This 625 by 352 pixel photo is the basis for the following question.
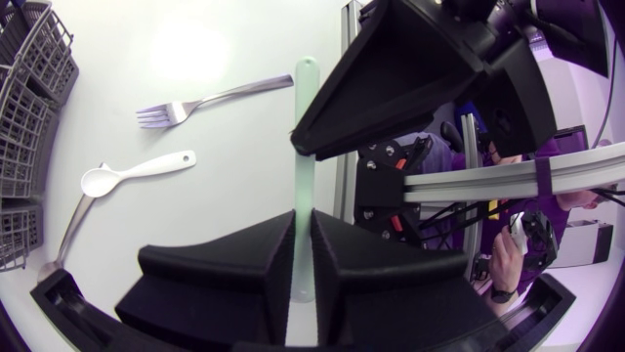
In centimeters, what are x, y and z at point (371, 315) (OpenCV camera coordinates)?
(1.2, 2.8, 3.1)

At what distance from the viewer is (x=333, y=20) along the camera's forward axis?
351 mm

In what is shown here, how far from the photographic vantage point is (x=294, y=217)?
10.6 cm

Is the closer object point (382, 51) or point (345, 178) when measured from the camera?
point (382, 51)

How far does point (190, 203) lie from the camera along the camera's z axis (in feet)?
0.67

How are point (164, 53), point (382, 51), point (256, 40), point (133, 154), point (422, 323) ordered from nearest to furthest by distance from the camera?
point (422, 323) → point (382, 51) → point (133, 154) → point (164, 53) → point (256, 40)

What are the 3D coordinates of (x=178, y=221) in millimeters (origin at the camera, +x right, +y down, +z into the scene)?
(-127, 63, 193)

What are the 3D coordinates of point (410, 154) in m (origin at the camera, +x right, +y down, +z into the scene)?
(0.165, -0.007, 0.314)

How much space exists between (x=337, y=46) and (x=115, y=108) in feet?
1.12

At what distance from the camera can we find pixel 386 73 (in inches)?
3.24

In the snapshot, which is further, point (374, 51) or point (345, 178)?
point (345, 178)

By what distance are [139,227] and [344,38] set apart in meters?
0.41

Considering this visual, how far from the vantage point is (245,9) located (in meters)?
0.26

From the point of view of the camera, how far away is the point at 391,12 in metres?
0.07

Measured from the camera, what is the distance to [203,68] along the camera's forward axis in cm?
22.4

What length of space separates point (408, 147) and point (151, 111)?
1.172 feet

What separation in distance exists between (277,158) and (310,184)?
0.15 m

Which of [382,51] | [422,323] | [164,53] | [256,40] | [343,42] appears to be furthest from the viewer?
[343,42]

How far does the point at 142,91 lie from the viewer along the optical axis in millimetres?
184

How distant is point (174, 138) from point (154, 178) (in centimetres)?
4.6

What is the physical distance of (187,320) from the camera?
28 millimetres

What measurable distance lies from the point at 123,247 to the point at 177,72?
0.649ft

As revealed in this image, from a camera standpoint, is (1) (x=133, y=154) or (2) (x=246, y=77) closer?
(1) (x=133, y=154)
